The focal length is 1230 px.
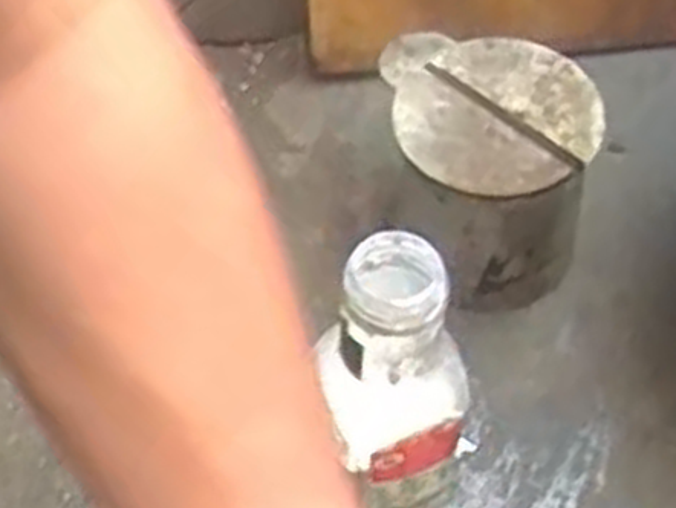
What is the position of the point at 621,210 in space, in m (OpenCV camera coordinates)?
(0.167, -0.025, 0.735)

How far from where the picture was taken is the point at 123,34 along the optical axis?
27.4 cm

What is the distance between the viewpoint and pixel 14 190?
28.0 centimetres

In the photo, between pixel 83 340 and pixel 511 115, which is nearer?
pixel 83 340

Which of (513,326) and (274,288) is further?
(513,326)

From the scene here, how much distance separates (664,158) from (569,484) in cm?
22.0

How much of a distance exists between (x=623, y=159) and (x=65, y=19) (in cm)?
53.2

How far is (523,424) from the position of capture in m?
0.655

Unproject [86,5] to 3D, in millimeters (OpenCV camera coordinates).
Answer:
(-55, -54, 268)

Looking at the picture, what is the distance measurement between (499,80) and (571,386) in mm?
169

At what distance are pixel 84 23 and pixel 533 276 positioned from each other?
1.473 feet

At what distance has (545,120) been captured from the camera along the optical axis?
0.645 metres

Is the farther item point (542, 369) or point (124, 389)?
point (542, 369)

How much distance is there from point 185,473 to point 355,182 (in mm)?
477

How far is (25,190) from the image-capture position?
11.02 inches

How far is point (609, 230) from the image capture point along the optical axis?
734 millimetres

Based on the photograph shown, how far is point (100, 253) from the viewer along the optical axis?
0.927 ft

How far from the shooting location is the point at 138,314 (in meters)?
0.286

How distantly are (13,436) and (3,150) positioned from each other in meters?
0.387

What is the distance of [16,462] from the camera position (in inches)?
24.68

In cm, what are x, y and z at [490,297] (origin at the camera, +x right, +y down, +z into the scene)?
(8.4, 2.5, 68.6)
